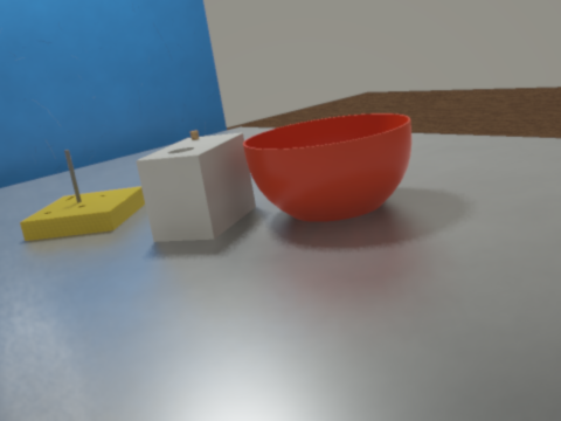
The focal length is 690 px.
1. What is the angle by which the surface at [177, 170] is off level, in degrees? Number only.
90
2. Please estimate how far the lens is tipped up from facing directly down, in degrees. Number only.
75
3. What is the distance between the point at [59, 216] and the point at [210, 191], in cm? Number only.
16
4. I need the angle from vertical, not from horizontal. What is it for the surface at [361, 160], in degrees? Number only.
5
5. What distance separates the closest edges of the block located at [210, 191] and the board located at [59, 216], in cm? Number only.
6
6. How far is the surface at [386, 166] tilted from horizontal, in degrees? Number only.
77
